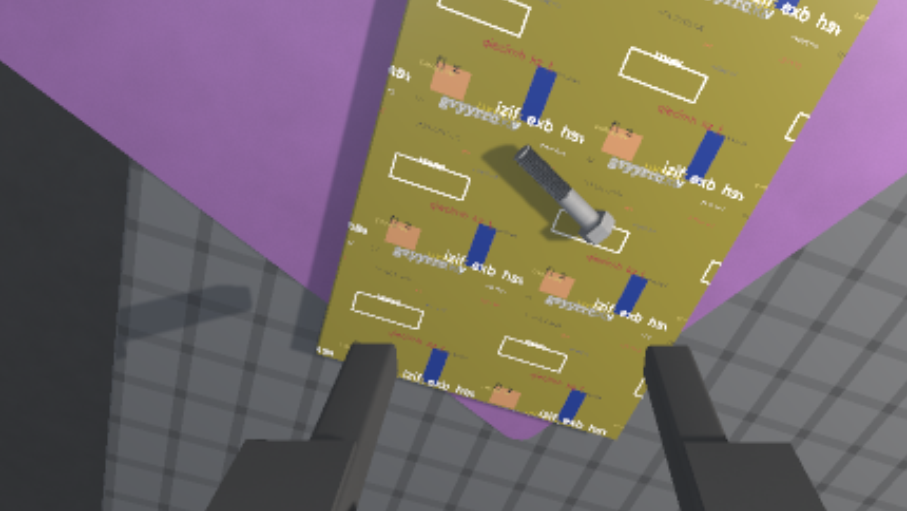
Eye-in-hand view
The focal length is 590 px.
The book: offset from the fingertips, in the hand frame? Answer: 2.9 cm right, 4.9 cm up and 8.6 cm forward to get there.
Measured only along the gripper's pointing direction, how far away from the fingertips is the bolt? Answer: It's 7.8 cm.
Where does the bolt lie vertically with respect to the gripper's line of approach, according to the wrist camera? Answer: That's 1.2 cm up, gripper frame.
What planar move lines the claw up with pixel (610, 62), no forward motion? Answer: Shift it 3.1 cm right and 5.9 cm up.
